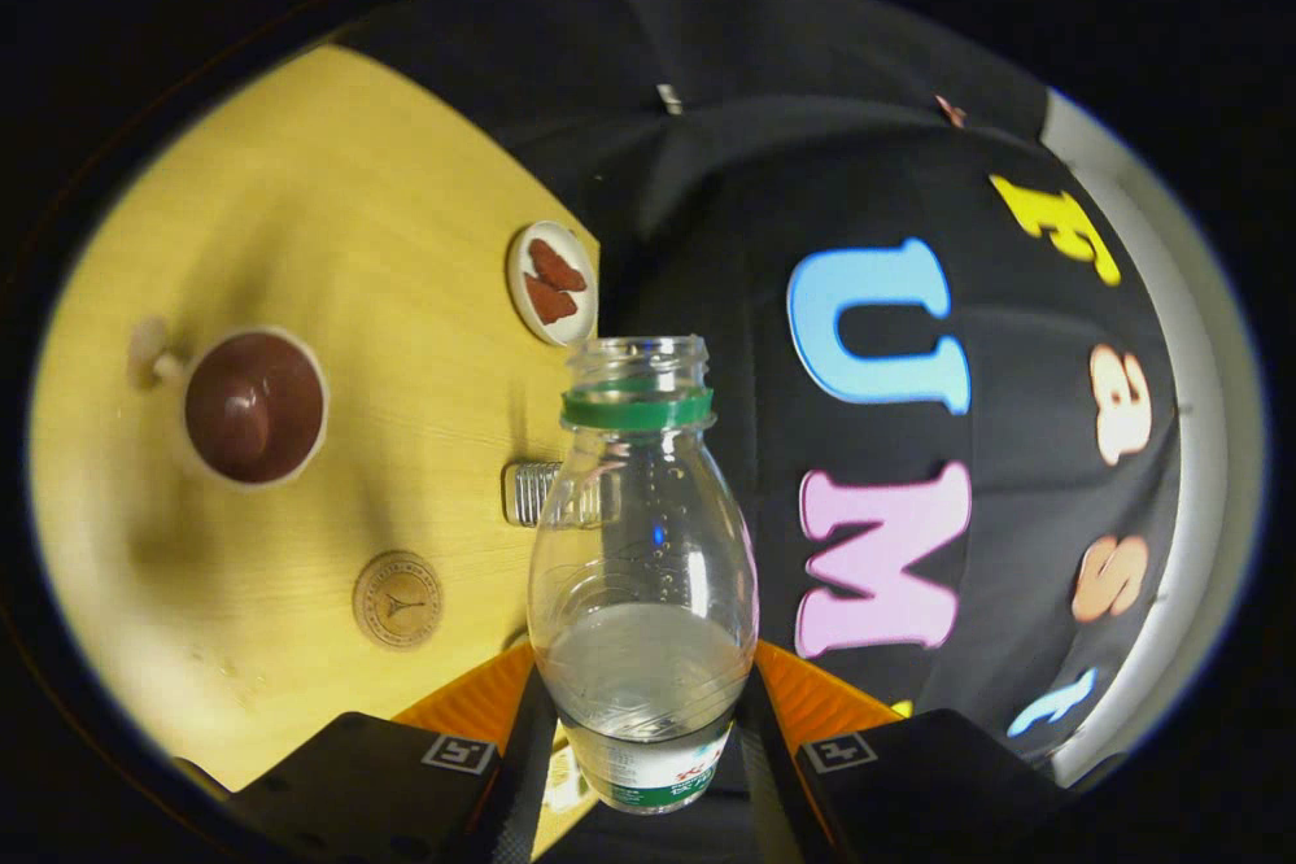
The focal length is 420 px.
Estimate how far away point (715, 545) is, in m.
0.10
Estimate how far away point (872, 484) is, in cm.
59.0
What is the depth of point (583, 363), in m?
0.09
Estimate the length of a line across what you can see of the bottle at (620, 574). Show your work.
True size: about 5.6 cm
Edge pixels: (531, 574), (755, 574)
Size in the image = 755 - 531 = 224 px
